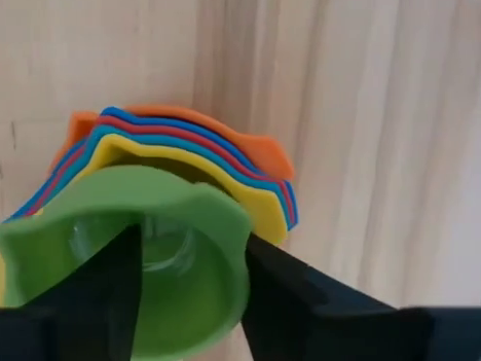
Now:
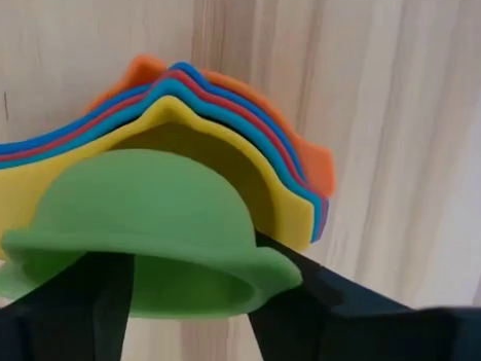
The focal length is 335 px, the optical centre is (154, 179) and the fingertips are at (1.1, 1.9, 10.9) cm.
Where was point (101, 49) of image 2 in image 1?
[106, 82]
